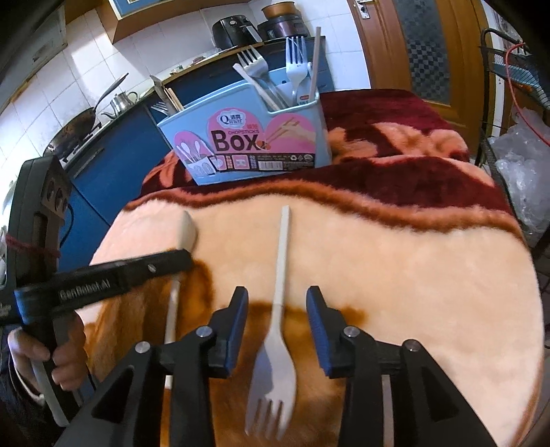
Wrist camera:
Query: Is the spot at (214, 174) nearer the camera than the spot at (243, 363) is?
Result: No.
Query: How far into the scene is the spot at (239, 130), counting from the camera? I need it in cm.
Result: 19.0 centimeters.
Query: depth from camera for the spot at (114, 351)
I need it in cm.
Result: 14.3 centimeters.
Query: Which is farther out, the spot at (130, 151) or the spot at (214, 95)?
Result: The spot at (130, 151).
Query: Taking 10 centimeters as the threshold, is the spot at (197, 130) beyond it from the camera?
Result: Yes.
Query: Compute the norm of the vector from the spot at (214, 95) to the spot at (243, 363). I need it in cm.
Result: 22.0 centimeters.
